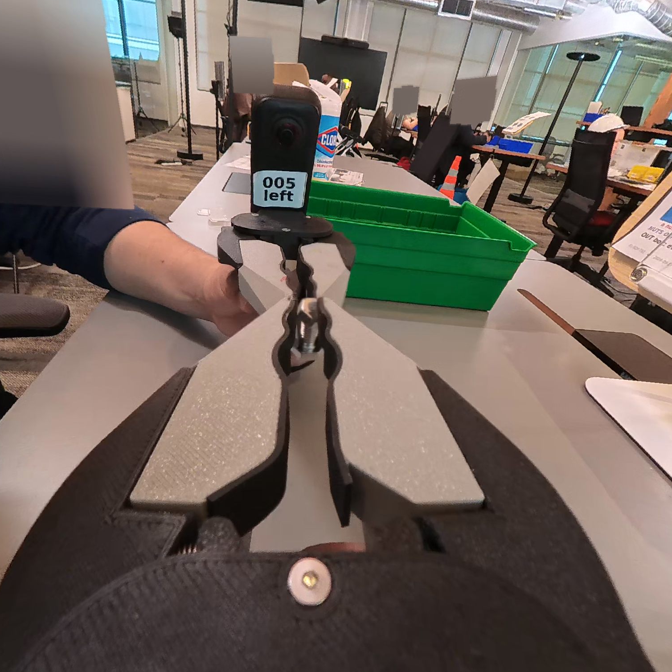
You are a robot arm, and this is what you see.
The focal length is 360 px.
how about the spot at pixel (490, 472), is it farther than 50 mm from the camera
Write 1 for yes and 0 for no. 1
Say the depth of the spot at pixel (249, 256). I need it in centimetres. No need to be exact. 21 cm.
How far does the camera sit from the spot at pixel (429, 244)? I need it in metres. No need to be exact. 0.44 m.
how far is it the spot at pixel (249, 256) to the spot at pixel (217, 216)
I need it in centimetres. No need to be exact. 54 cm.
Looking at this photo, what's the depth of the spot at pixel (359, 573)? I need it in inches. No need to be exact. 2 in.
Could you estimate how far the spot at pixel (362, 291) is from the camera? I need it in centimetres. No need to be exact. 48 cm.
